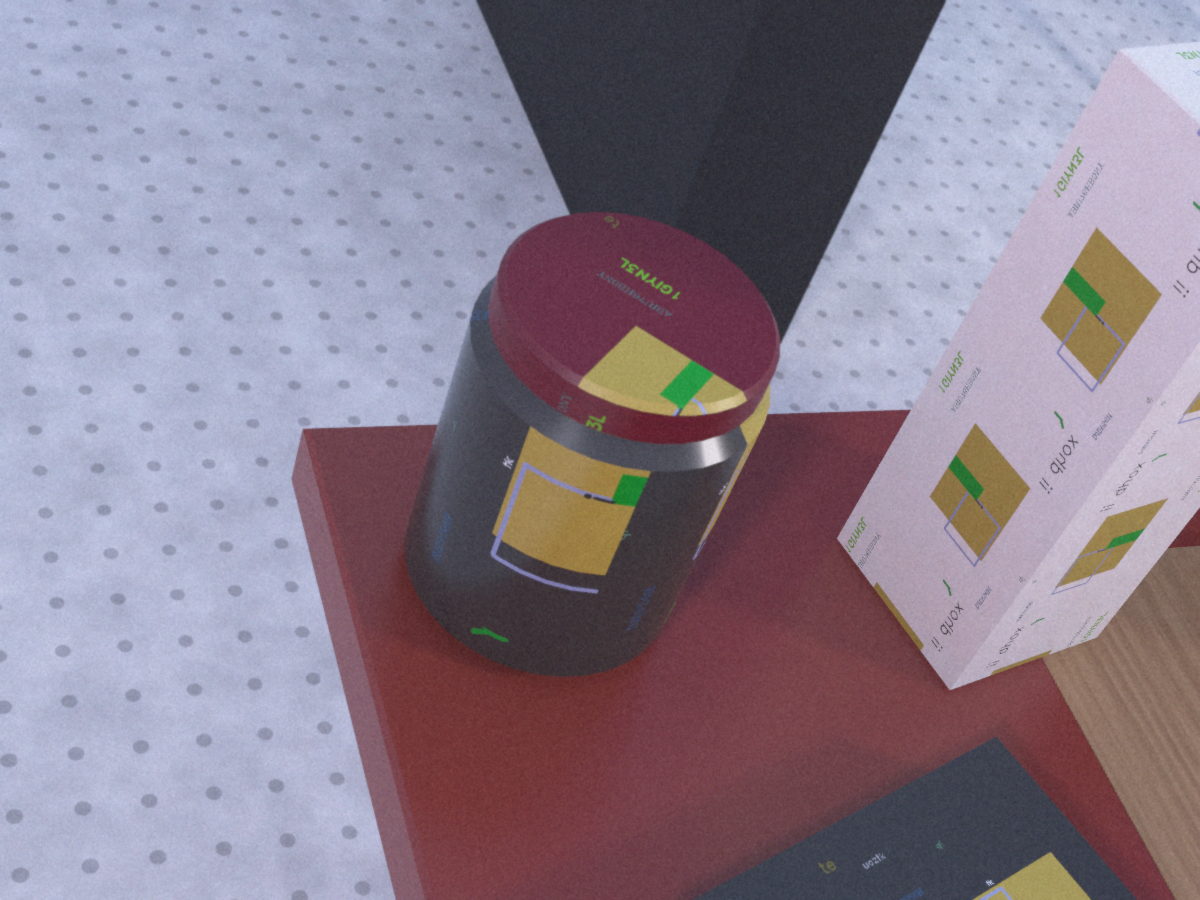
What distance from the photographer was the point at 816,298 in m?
1.839

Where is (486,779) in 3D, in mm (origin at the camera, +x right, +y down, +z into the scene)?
(-33, 96, 490)

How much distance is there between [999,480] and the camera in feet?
1.724

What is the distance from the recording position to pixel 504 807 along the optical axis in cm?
48.5

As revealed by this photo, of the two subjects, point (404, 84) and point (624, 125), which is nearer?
point (624, 125)

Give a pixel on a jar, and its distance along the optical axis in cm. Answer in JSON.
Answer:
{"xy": [588, 441], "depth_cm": 44.9}

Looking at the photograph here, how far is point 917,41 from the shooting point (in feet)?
4.924

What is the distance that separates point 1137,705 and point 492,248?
1.232 m

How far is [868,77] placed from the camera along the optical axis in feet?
4.972

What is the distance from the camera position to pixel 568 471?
454 millimetres

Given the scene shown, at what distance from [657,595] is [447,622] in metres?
0.065

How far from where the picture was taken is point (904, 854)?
1.588 ft

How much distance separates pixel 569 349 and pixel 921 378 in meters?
1.393

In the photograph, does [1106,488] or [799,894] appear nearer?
[799,894]

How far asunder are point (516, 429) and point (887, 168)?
5.526 feet

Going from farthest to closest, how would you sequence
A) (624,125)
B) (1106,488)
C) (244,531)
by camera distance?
1. (624,125)
2. (244,531)
3. (1106,488)

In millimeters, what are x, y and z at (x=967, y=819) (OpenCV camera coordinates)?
(109, 109, 499)

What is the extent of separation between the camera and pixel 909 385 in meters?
1.779
